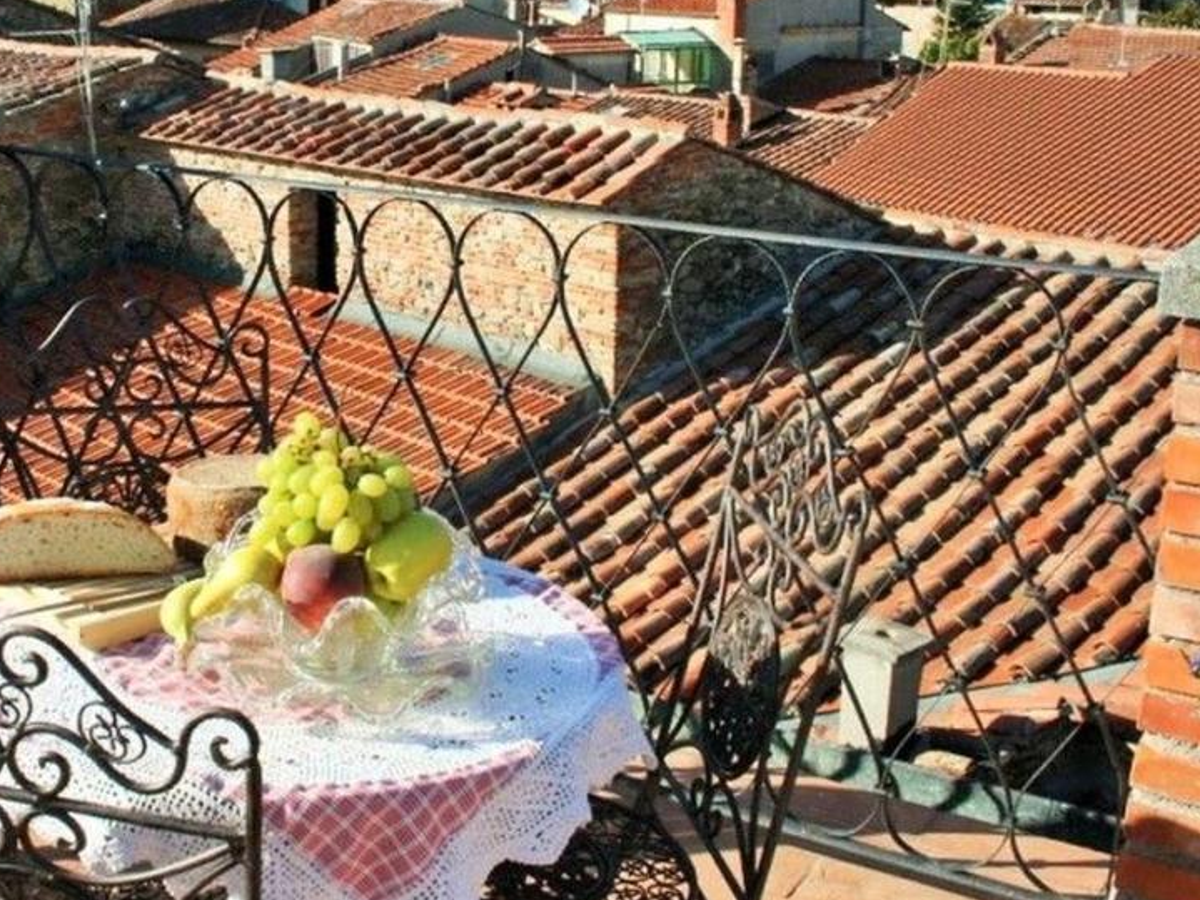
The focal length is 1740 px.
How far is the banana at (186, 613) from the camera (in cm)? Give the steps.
Edge pixels: (204, 578), (174, 645)
True span ≈ 9.4 cm
Span in pixels = sqrt((204 - 174)^2 + (645 - 578)^2) = 73 px
Distance = focal length * true span / span in pixels = 1740 * 9.4 / 73 = 224.1 cm
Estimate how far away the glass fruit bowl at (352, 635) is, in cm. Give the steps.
Edge pixels: (182, 661), (482, 586)
True span ≈ 39.0 cm
Span in pixels = sqrt((482 - 182)^2 + (661 - 586)^2) = 309 px
Distance = focal length * true span / span in pixels = 1740 * 39.0 / 309 = 219.6 cm
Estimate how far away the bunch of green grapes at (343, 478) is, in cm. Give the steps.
Edge pixels: (255, 507), (418, 507)
True span ≈ 20.7 cm
Span in pixels = 418 - 255 = 163 px
Distance = focal length * true span / span in pixels = 1740 * 20.7 / 163 = 221.0 cm
